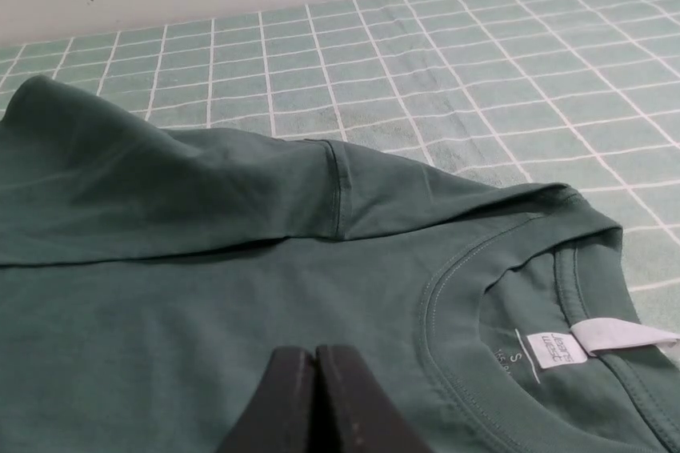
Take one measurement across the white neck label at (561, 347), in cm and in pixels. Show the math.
True size ≈ 2.0 cm
Edge pixels: (532, 352), (579, 344)
Size in the image = sqrt((579 - 532)^2 + (352 - 344)^2) = 48 px
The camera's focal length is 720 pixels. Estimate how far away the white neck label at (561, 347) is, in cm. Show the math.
Depth = focal length * true size / size in the image = 720 * 2.0 / 48 = 30.0 cm
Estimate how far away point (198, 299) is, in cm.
37.9
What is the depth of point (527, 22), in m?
0.639
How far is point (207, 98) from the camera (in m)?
0.601
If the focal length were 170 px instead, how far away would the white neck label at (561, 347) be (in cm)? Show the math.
Depth = focal length * true size / size in the image = 170 * 2.0 / 48 = 7.1 cm
